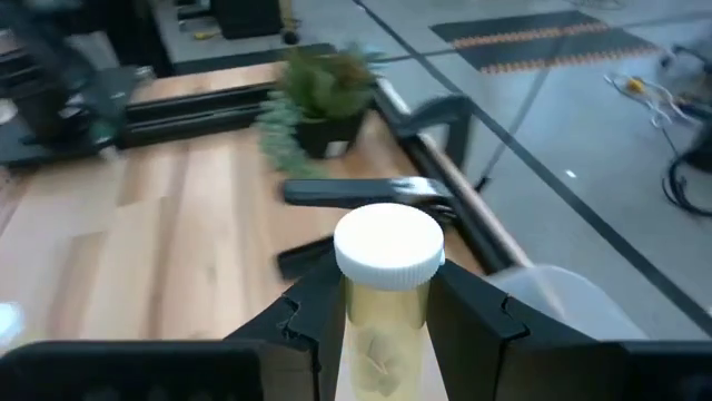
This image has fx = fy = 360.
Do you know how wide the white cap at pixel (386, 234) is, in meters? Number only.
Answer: 0.024
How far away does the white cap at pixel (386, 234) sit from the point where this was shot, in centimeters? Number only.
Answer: 8.4
